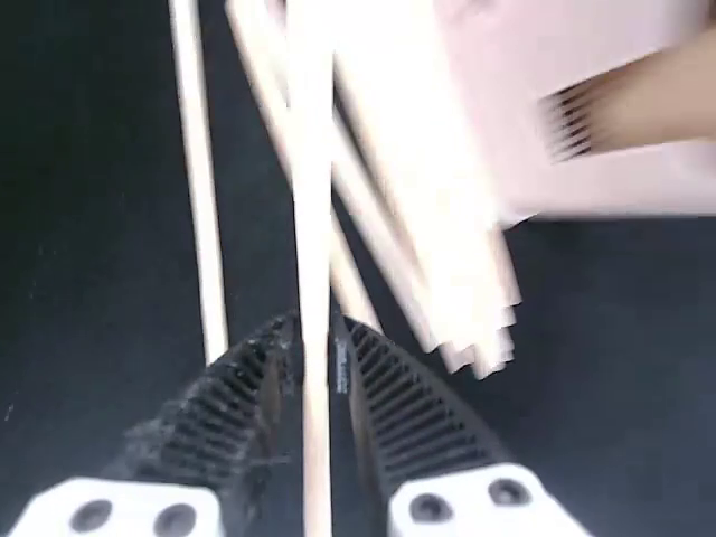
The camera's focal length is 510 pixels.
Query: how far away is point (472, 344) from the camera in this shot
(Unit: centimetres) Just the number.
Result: 21.9
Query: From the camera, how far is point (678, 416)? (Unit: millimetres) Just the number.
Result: 255
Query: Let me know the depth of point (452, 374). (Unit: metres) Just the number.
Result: 0.220
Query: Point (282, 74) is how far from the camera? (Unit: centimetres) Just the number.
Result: 18.6
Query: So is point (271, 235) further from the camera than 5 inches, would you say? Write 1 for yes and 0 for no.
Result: 1
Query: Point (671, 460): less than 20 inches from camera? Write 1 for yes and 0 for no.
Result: 1
